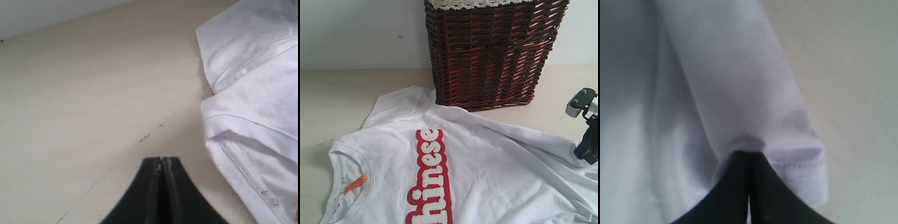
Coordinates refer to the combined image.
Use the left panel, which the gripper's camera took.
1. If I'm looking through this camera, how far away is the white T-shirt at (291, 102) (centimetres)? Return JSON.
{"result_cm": 31.2}
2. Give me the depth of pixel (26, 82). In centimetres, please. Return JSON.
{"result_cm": 48.4}
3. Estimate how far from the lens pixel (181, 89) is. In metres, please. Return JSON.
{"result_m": 0.401}
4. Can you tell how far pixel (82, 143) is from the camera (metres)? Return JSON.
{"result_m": 0.371}
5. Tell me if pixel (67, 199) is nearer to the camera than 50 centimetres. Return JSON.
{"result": true}
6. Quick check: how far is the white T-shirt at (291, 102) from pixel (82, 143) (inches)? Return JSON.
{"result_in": 8.9}
